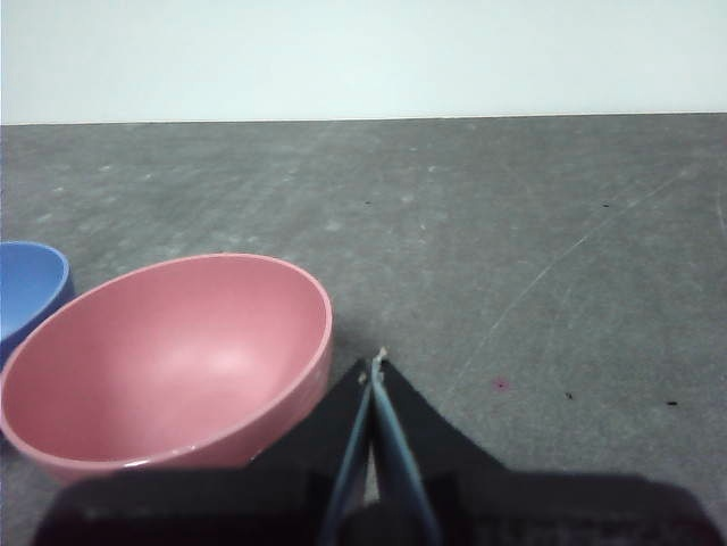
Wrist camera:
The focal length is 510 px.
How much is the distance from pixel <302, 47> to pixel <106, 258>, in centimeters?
43.7 cm
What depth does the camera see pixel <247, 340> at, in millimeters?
314 mm
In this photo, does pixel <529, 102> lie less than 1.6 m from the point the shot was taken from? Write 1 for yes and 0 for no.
1
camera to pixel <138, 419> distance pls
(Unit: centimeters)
28.6 cm
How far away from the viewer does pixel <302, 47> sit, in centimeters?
74.0 cm
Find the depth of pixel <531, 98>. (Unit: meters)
0.725 m
